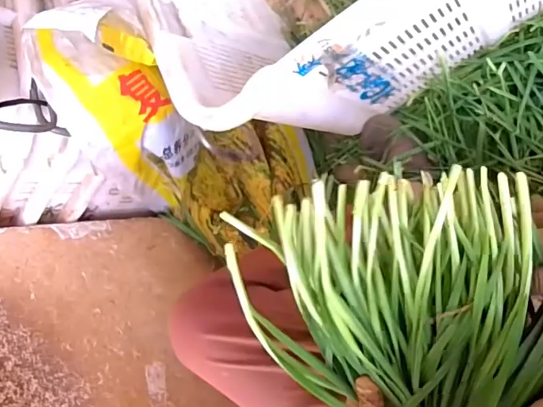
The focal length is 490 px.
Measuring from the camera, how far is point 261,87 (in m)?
0.486

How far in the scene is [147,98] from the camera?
58.9 centimetres

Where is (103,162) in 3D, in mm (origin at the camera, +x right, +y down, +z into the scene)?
(-212, -54, 583)

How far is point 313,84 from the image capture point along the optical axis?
53.5 centimetres

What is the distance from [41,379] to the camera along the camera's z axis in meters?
0.483

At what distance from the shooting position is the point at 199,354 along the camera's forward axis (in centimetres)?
44.7

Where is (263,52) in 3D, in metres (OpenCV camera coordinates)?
(-0.024, -0.246, 0.776)

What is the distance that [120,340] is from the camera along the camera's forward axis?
0.605 metres

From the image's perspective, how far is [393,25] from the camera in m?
0.499

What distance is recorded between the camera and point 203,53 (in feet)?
2.082

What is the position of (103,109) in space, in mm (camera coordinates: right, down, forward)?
(-200, -111, 539)

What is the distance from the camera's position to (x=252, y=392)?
0.434 m

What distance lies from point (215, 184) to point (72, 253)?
9.80 inches
